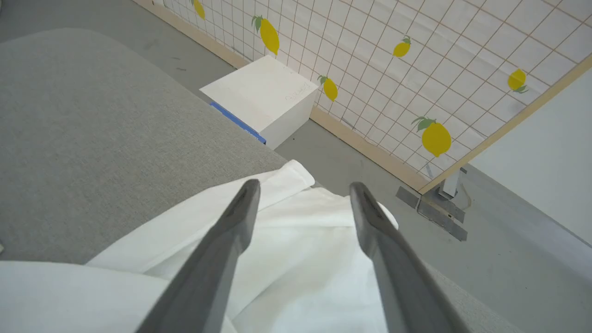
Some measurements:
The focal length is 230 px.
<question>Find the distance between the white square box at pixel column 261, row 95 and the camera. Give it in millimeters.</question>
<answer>667 mm</answer>
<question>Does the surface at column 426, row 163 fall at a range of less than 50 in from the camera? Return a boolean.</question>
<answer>true</answer>
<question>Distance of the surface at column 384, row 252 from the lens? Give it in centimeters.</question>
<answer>7.3 cm</answer>
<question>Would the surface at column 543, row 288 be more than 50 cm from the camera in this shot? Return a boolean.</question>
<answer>true</answer>
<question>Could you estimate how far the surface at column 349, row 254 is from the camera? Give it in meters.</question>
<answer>0.191 m</answer>
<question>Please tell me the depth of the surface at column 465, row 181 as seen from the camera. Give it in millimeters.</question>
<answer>831 mm</answer>
